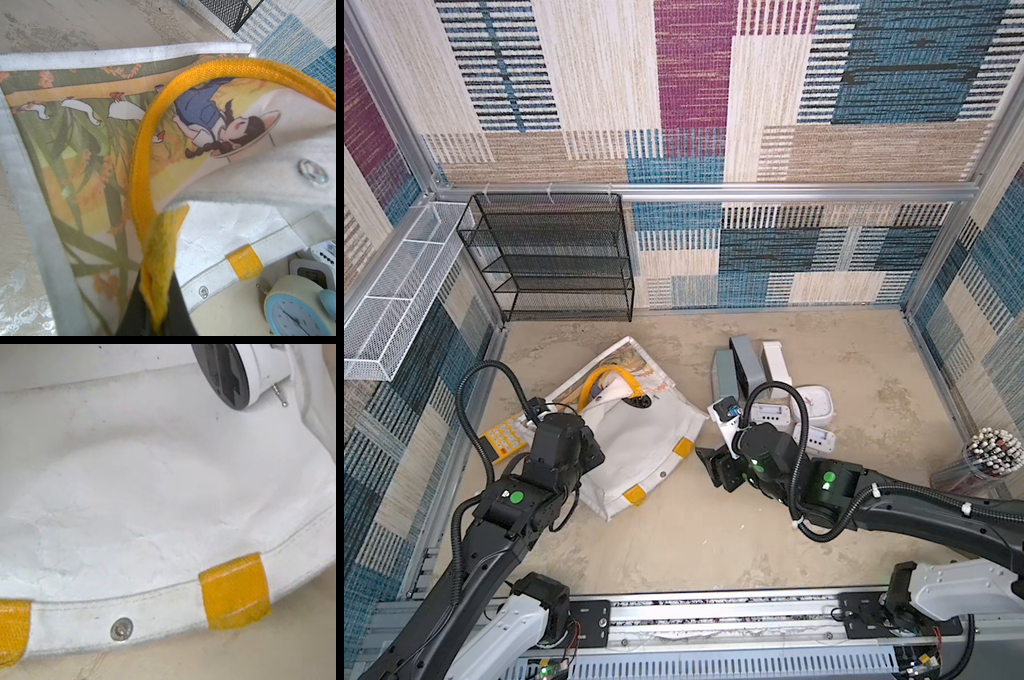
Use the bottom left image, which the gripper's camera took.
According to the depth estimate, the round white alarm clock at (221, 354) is 30.5 centimeters from the camera.
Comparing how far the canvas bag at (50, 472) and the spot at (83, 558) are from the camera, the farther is the canvas bag at (50, 472).
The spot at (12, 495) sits 33.5 centimeters from the camera.
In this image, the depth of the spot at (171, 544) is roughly 29.5 centimeters.
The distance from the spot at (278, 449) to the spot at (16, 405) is 22.2 centimeters.
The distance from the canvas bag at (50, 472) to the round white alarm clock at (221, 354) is 14.8 centimeters.
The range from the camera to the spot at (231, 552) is 28.1 centimeters.
